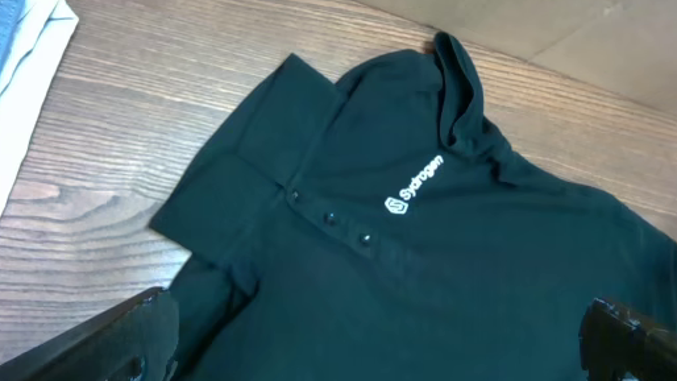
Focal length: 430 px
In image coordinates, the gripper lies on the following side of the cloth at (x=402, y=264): left.
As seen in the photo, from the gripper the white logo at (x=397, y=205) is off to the right.
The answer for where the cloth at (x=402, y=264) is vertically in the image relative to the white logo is down.
